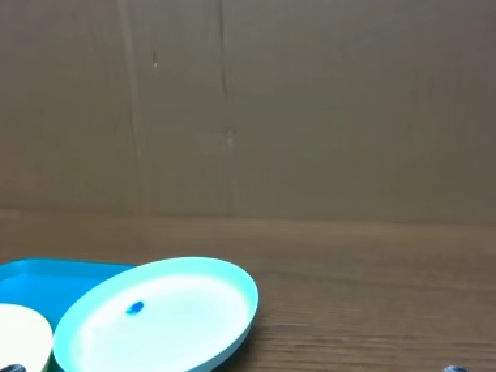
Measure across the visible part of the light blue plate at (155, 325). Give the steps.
True span: about 17.9 cm
Edge pixels: (56, 361), (258, 293)
Span in pixels = sqrt((258 - 56)^2 + (361 - 293)^2) = 213 px
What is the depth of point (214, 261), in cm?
44.7
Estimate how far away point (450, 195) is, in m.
0.559
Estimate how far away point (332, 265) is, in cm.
50.0
